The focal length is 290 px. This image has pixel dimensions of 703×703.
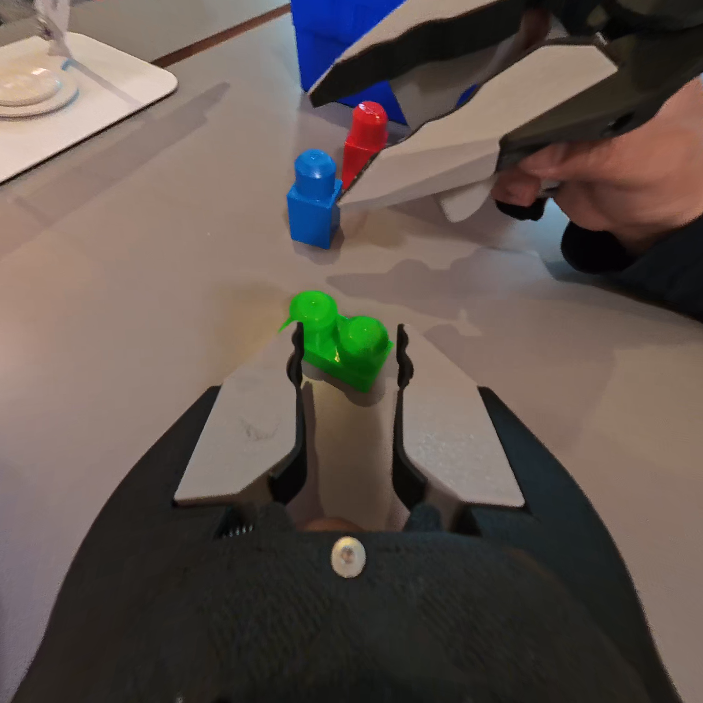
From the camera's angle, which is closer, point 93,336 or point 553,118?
point 553,118

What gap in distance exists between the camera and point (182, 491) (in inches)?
2.49

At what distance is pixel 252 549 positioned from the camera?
51 millimetres

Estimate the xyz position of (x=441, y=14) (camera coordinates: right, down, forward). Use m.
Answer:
(0.037, -0.139, 0.122)

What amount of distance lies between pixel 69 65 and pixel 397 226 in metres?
0.369

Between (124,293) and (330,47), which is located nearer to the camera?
(124,293)

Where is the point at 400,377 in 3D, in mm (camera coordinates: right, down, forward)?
(19, 10, 114)

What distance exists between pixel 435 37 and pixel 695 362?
27.9 centimetres

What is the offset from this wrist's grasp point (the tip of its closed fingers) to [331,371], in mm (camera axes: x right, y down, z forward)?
(-12, 26, 21)

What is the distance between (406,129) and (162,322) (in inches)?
12.38

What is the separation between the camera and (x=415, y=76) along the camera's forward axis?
14.6cm

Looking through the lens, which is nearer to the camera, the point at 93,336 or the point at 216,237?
the point at 93,336

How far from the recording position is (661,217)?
6.57 inches

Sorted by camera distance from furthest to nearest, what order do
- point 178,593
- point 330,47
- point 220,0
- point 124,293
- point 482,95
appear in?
point 220,0 > point 330,47 > point 124,293 > point 482,95 > point 178,593

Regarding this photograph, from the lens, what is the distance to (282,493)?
0.237ft

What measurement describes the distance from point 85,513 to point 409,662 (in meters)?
0.171

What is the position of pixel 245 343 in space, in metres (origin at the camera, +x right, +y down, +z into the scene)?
(-0.068, -0.005, 0.188)

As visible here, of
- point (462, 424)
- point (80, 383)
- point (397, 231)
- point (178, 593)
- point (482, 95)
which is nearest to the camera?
point (178, 593)

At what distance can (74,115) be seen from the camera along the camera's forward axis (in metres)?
0.261

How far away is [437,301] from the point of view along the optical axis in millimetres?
220

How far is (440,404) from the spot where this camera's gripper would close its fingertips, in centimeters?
7.8

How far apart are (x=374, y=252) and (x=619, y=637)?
226mm

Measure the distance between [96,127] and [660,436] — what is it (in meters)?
0.496

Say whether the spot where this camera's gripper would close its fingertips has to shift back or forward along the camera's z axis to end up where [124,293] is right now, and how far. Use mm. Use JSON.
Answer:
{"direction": "forward", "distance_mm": 41}

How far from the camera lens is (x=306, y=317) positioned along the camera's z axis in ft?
0.516

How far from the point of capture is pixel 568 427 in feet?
0.611

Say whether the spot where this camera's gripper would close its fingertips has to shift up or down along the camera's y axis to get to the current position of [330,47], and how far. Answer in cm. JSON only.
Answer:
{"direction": "up", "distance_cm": 27.8}
